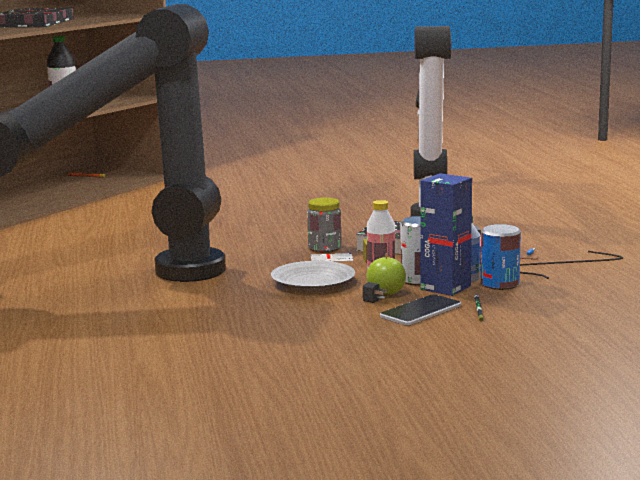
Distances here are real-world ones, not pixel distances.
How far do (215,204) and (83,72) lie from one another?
1.216 ft

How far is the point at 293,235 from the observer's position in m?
2.616

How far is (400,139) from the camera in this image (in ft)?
12.021

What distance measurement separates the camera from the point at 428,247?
2191 mm

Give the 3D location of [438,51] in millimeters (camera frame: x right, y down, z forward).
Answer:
(253, -402, 2502)

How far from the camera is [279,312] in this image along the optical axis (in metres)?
2.119

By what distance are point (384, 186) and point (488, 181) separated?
0.276m

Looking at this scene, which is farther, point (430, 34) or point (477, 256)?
point (430, 34)

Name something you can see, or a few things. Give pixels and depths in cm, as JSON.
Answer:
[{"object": "jar", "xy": [324, 225], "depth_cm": 245.8}, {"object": "card", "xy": [332, 257], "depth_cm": 244.1}]

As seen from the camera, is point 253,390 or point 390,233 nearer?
point 253,390

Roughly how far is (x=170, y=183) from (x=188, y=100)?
16.8 cm

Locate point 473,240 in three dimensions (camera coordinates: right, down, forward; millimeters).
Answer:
(294, 1, 2244)

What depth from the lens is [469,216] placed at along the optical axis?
2.193 metres

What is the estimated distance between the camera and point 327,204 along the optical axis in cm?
245.1

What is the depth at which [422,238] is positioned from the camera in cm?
219.5

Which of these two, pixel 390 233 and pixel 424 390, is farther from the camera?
pixel 390 233

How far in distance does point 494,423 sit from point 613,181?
1551 millimetres

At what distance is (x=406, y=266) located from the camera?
2.247 meters
